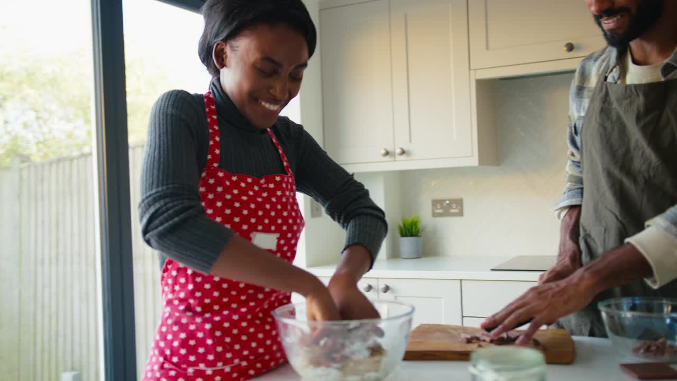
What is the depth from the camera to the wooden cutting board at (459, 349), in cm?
102.1
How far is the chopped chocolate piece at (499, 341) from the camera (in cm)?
104.2
